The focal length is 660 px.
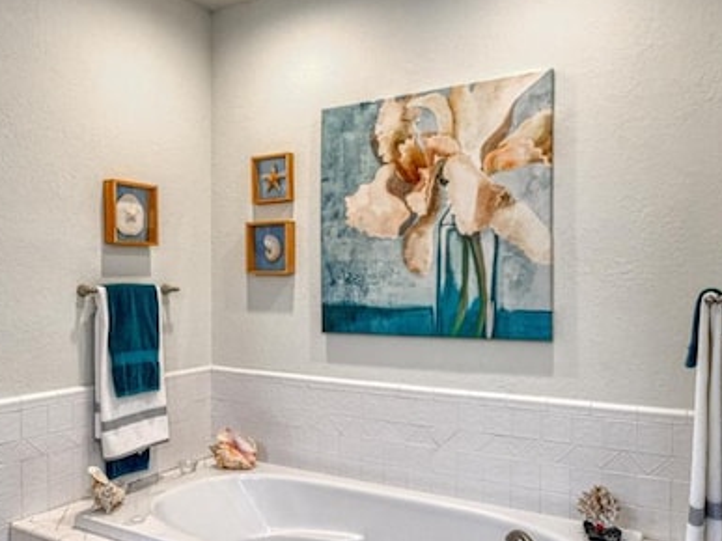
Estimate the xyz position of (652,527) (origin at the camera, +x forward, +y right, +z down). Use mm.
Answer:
(2309, 1000, 885)

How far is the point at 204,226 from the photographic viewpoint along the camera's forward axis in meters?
3.20

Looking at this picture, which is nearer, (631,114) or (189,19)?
(631,114)

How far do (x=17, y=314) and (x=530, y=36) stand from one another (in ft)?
7.12

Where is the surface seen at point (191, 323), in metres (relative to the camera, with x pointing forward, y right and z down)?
(3.13, -0.82, 0.26)

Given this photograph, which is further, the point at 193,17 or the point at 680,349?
the point at 193,17

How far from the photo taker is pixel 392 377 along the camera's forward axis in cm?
280

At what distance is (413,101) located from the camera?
2731 mm

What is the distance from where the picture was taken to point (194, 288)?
3150 mm

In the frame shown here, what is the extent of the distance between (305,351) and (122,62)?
1.49 metres

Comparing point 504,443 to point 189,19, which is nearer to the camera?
point 504,443

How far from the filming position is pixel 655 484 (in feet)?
7.56

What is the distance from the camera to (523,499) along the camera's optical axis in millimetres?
2504

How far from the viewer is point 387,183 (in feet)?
9.12

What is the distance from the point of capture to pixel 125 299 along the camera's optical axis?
2680 millimetres

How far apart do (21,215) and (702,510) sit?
7.84 feet

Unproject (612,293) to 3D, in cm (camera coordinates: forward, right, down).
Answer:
(239, 89, 8)

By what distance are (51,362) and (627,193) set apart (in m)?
2.22

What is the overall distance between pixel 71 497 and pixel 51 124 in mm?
1454

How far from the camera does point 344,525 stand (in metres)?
2.71

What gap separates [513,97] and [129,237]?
1.66 m
